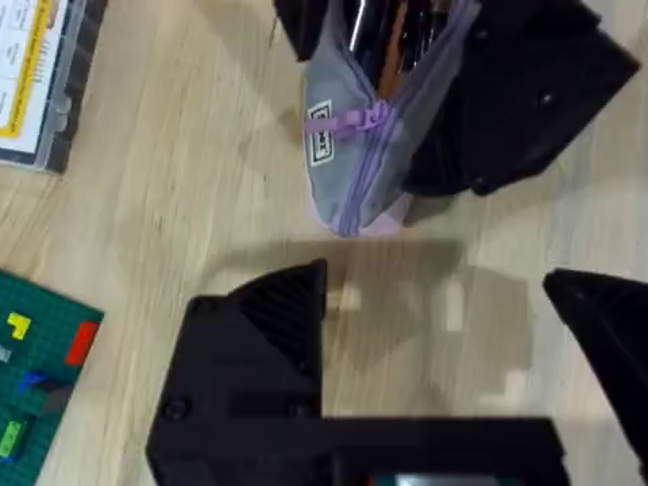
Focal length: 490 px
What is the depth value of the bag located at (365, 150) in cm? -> 28.4 cm
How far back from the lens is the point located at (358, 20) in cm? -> 33.1 cm
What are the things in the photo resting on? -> A light wooden surface
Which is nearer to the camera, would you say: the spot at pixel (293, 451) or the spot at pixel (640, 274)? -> The spot at pixel (293, 451)
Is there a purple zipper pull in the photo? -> Yes, there is a purple zipper pull on the grey pouch.
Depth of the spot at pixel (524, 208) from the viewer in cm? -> 36.0 cm
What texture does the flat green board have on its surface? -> It is covered with rows of small raised studs.
